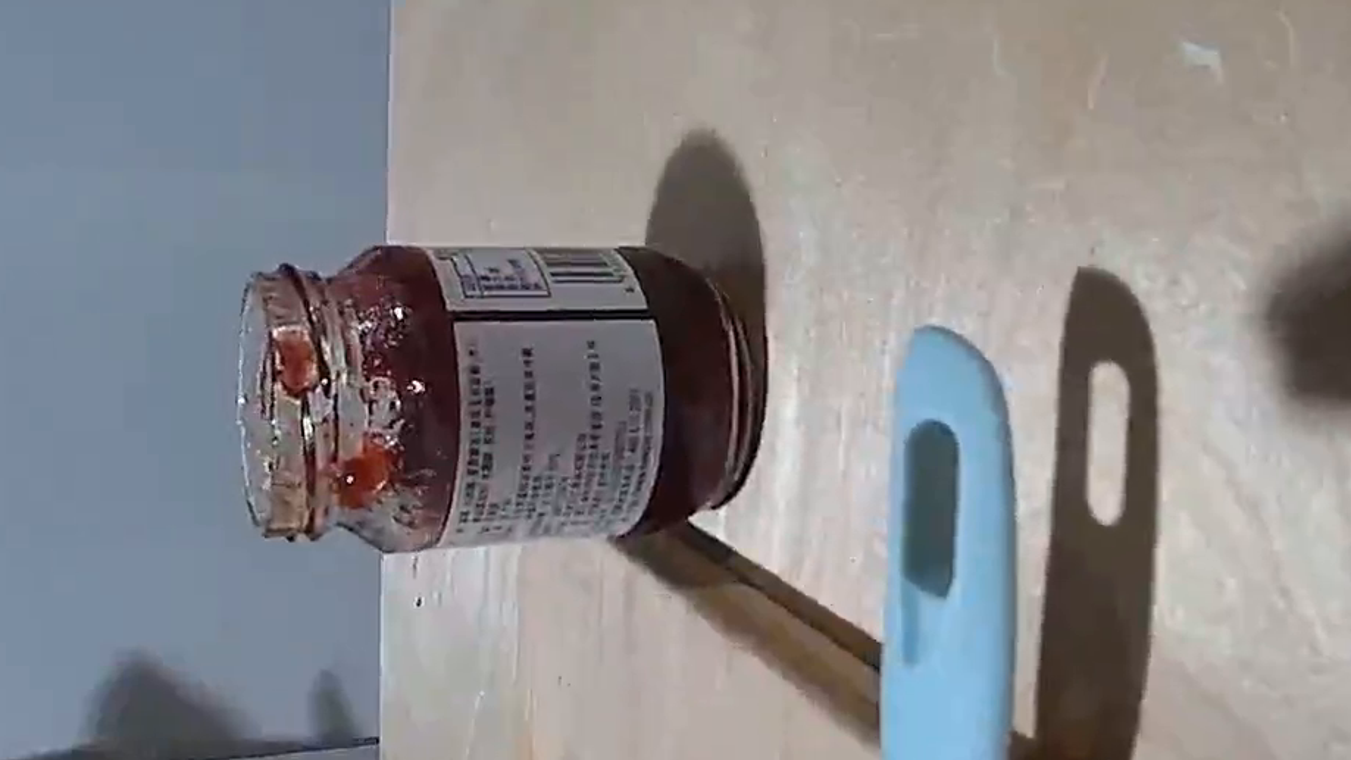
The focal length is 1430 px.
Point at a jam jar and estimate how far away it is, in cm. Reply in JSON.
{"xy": [428, 388], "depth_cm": 24.6}
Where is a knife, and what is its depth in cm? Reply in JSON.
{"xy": [950, 419], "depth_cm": 16.9}
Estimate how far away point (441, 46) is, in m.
0.46
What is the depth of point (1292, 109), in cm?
15.2
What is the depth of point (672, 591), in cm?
26.8
